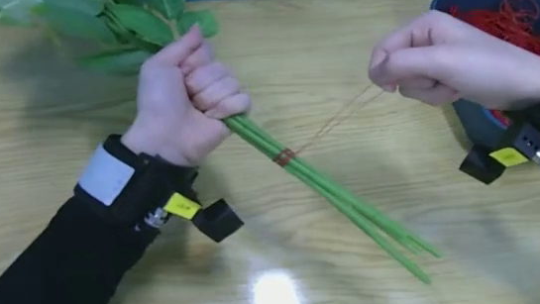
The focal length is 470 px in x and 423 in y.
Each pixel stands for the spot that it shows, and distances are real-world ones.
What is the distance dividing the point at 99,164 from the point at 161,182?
0.043m

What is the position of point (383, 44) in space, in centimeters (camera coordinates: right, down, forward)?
(8.0, -8.4, 33.0)

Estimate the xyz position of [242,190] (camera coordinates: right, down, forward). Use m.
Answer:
(-0.028, 0.043, 0.474)

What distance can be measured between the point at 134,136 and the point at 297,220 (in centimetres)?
20.3

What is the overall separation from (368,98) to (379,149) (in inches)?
3.34

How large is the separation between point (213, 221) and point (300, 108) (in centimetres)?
25.1

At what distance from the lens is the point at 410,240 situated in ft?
1.100

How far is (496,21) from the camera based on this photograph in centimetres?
57.6

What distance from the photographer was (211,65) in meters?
0.348

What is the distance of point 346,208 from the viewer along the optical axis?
1.097ft

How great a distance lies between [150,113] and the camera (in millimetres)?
321

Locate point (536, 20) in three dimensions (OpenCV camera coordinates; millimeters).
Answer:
(335, -184, 588)

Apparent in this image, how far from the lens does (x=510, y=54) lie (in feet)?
0.950

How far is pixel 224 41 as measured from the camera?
23.44 inches

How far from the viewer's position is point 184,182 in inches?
13.54

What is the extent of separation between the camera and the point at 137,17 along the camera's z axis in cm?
35.1
